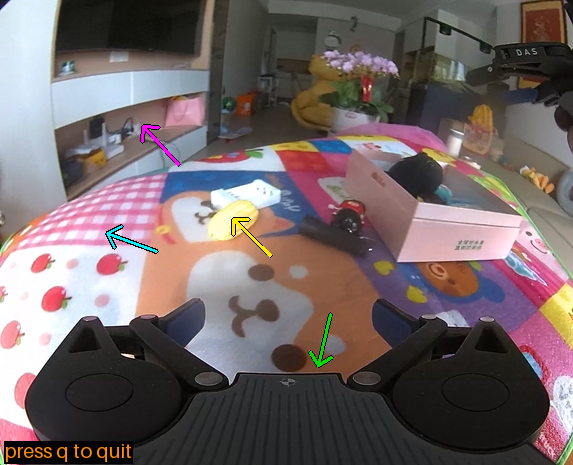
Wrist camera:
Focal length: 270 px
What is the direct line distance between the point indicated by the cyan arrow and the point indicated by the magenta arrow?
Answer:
187.3 centimeters
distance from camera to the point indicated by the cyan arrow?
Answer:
23.9 centimeters
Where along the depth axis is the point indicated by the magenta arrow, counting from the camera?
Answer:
168.0 centimeters
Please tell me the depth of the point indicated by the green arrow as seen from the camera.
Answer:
15.4 centimeters
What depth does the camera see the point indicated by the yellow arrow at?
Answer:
25.1 centimeters
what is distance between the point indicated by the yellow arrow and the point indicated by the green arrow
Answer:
15.4 centimeters
